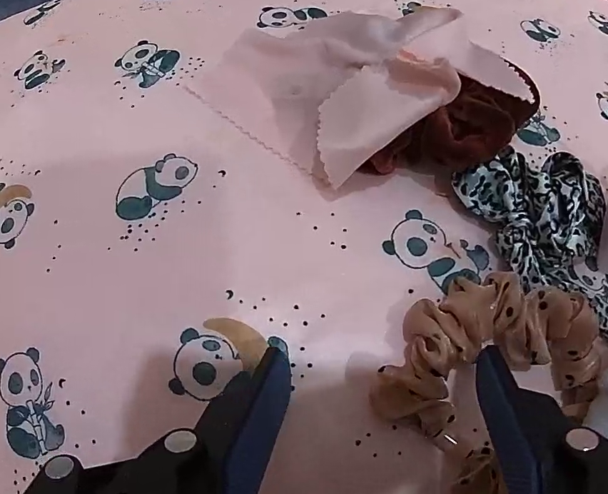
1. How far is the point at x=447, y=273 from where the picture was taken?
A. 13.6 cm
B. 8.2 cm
A. 13.6 cm
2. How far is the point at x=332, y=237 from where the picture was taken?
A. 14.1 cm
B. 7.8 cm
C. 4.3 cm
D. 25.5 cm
A. 14.1 cm
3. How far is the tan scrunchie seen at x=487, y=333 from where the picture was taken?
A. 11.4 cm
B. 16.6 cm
A. 11.4 cm
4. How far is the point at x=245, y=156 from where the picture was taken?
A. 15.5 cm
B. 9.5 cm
A. 15.5 cm
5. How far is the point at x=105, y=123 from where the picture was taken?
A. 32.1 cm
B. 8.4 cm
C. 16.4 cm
C. 16.4 cm
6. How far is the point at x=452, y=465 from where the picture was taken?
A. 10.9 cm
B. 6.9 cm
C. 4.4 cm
A. 10.9 cm
